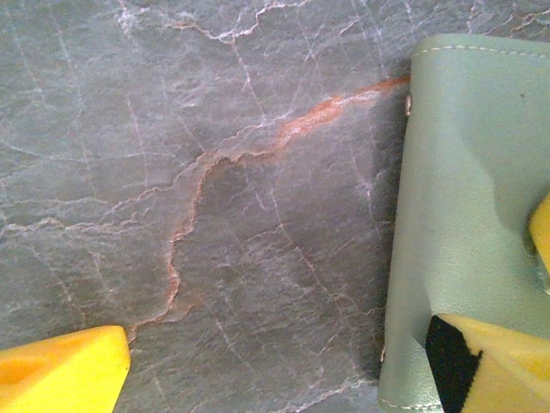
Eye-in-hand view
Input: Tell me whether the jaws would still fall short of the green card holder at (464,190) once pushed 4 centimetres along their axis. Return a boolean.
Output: false
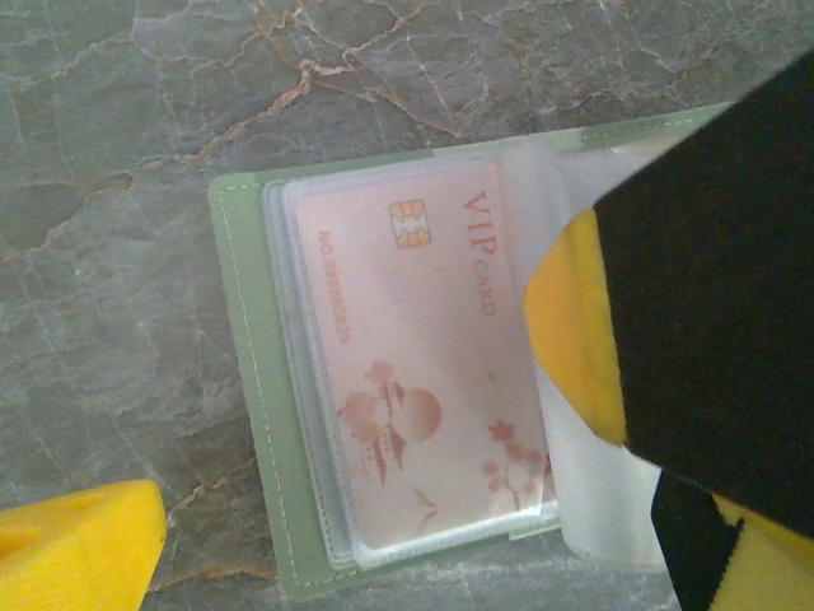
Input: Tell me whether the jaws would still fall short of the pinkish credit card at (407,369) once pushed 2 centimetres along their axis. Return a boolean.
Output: true
